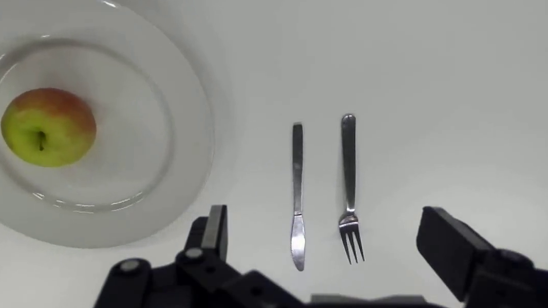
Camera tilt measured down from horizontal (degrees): 66
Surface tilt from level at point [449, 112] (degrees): 0
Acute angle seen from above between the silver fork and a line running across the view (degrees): 82
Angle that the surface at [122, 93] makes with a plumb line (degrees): 89
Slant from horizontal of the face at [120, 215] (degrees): 23
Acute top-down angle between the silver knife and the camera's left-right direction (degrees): 88
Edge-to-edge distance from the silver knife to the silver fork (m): 0.046
